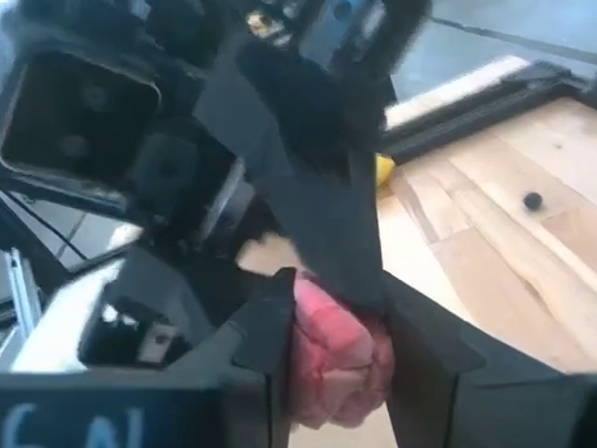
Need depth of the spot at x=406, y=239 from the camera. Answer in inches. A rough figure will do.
16 in.
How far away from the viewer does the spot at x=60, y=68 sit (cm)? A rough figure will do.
13 cm.
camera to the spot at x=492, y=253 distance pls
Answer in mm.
354 mm.
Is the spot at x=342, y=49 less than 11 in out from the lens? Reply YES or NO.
YES.
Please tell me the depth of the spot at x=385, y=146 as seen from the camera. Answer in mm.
548 mm.
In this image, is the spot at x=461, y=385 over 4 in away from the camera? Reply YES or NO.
NO.
